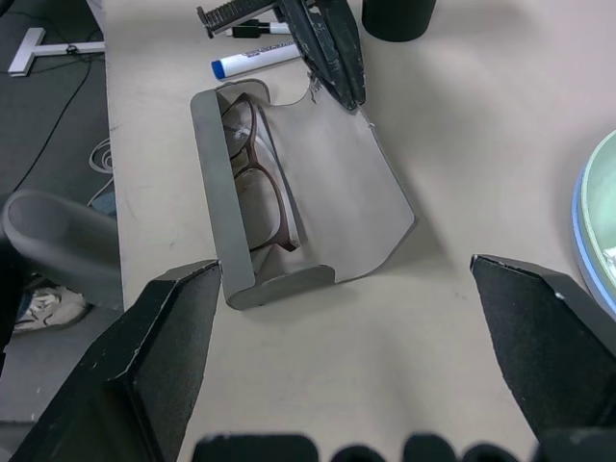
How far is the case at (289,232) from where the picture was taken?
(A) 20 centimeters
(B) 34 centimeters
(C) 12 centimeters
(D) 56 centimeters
(A) 20 centimeters
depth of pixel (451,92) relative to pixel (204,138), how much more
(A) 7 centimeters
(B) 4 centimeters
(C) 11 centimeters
(B) 4 centimeters
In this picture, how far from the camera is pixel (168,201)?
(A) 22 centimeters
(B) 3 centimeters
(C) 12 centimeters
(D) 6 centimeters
(A) 22 centimeters
